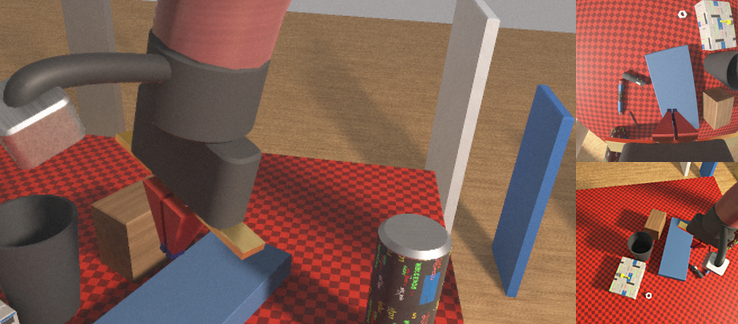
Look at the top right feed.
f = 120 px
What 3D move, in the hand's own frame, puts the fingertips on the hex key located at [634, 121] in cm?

left by 8.5, down by 10.6 and forward by 9.5

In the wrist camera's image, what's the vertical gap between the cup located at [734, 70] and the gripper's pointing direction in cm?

up by 2.9

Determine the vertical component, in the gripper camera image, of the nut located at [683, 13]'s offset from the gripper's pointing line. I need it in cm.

up by 14.8

